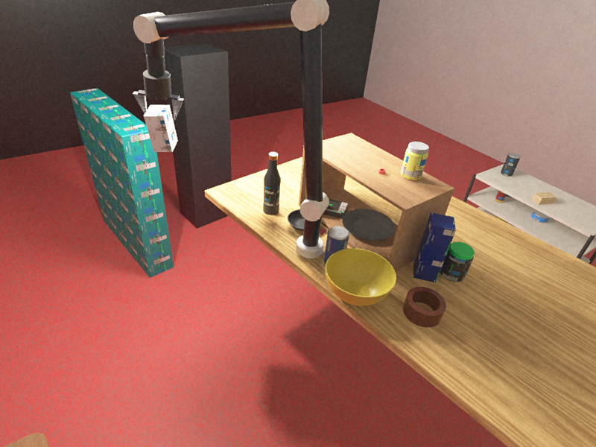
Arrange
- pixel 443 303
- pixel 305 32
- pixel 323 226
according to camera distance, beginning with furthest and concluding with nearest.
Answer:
1. pixel 323 226
2. pixel 443 303
3. pixel 305 32

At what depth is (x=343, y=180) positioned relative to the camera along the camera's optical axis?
5.208 ft

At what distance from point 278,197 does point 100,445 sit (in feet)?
4.183

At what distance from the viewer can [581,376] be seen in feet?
3.231

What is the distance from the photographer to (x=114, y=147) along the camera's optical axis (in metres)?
2.020

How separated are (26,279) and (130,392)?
107.6 centimetres

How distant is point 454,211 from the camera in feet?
5.127

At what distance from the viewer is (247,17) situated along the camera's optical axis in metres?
0.946

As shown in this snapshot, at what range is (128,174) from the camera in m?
2.004

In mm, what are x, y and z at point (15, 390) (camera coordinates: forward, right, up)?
(1797, -1284, -756)

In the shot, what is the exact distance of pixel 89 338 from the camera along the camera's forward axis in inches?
80.48

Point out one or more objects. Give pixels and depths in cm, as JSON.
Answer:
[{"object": "plate", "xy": [369, 224], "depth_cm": 142.1}, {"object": "can", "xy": [336, 241], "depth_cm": 117.2}, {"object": "bottle", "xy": [272, 187], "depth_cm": 137.8}, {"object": "box", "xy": [433, 246], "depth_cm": 114.9}]

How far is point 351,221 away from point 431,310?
43.2 cm

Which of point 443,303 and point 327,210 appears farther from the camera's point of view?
point 327,210

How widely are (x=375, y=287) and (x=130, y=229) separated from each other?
5.603ft

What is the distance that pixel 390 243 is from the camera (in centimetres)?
134.5

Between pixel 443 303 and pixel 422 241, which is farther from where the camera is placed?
pixel 422 241

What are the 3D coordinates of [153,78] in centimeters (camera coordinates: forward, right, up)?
(113.6, -41.6, 41.6)
